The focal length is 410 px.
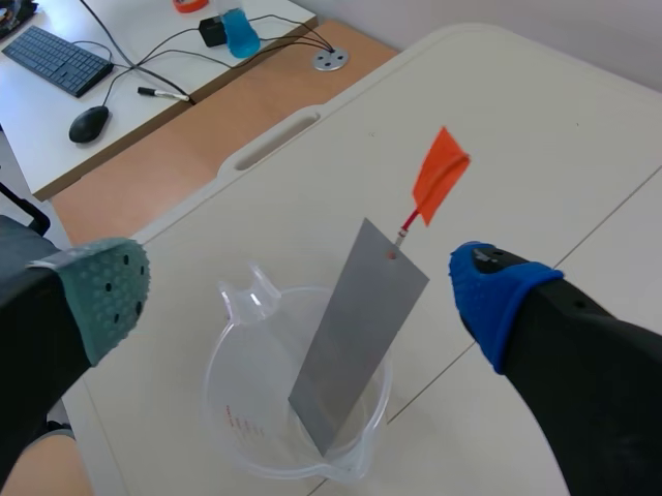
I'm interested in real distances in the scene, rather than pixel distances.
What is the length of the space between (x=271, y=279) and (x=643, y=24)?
486 mm

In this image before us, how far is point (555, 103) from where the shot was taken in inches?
14.29

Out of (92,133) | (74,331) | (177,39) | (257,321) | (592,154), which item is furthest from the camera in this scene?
(177,39)

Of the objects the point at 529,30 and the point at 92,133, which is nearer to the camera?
the point at 529,30

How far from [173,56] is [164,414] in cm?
88.0

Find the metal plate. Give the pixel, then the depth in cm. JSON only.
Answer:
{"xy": [356, 330], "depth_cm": 19.5}

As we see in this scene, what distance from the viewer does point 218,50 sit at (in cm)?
89.3

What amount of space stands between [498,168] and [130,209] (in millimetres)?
620

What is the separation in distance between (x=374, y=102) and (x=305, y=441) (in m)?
0.313

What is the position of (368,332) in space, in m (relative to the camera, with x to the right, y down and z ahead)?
(0.015, 0.040, 0.189)

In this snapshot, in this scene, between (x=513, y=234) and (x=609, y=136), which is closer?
(x=513, y=234)

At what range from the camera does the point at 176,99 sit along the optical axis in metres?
0.828

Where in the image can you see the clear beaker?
(231, 358)

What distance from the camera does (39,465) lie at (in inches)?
19.30

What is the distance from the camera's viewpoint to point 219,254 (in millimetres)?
345

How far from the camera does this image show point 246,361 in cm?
23.0

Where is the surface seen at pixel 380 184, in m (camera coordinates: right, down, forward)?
(0.038, -0.054, 0.354)

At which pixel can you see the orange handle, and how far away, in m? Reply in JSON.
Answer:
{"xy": [441, 175], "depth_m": 0.141}

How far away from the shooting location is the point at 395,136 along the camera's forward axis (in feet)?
1.242

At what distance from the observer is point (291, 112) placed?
76.0 cm
